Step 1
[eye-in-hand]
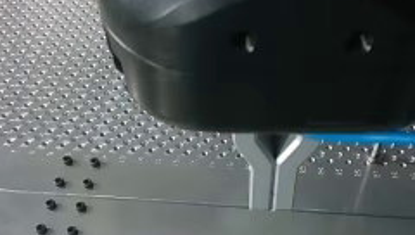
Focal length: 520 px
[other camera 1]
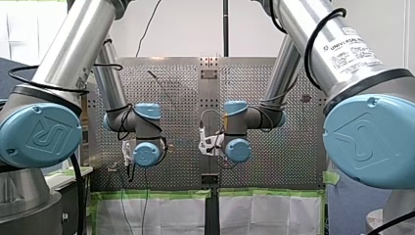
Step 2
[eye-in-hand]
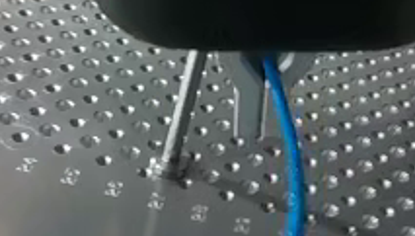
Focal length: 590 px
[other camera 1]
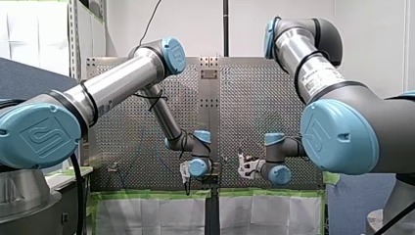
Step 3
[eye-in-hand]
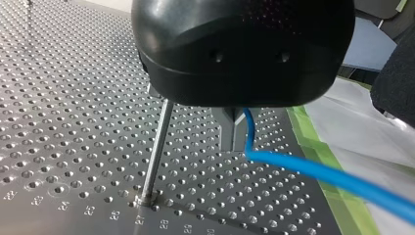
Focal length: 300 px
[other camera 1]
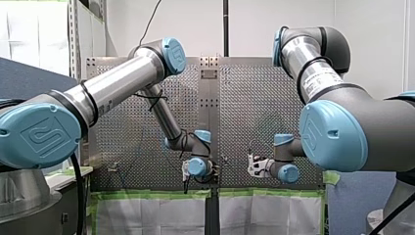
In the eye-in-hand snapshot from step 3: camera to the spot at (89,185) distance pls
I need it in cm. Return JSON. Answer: {"value_cm": 25.8}
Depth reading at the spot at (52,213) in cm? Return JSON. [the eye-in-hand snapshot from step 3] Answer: {"value_cm": 22.6}
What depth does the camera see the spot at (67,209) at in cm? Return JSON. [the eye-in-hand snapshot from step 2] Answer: {"value_cm": 25.3}
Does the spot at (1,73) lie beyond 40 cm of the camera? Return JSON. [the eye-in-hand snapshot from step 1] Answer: {"value": true}
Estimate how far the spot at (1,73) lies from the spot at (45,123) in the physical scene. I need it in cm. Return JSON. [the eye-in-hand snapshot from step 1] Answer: {"value_cm": 11.8}
